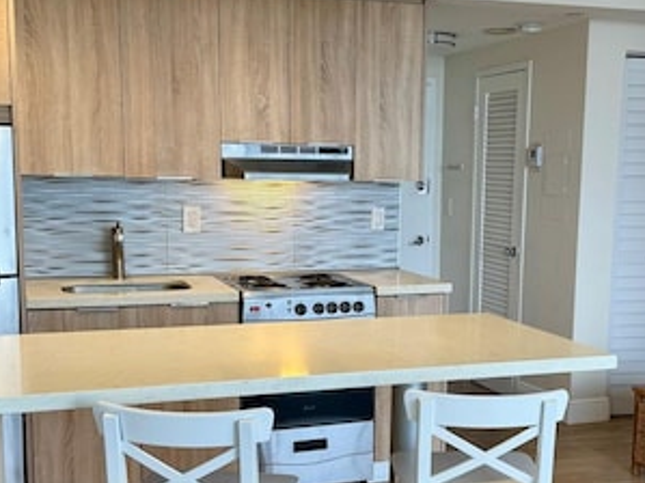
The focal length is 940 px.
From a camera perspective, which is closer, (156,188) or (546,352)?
(546,352)

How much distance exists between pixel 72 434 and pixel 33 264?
0.99m

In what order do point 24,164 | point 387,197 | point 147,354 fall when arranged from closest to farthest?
point 147,354
point 24,164
point 387,197

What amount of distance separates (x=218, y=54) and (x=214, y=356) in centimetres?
208

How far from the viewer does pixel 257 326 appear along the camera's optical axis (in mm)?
3050

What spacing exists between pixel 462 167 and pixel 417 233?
68 cm

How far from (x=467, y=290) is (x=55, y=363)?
457 cm

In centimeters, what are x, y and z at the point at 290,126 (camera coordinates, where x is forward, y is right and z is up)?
(444, -15, 53)

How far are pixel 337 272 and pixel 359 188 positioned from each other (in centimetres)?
47

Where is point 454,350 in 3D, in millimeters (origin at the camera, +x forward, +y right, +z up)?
(2655, 379, -314)

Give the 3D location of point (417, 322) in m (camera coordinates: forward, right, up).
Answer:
(3.13, 0.32, -0.27)

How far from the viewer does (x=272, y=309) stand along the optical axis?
4040 millimetres

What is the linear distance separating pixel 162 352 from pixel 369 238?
249 centimetres

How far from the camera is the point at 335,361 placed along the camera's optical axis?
252 centimetres

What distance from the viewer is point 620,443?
4.99m

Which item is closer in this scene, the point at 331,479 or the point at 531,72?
the point at 331,479

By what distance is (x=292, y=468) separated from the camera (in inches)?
160

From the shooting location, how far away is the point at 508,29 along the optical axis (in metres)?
5.59

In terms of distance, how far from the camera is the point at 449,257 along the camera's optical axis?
23.0ft

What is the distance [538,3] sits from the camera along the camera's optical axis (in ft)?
15.3

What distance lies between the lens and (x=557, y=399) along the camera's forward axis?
222 centimetres

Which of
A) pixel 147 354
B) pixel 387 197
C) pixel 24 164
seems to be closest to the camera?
pixel 147 354

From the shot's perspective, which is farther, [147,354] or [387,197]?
[387,197]
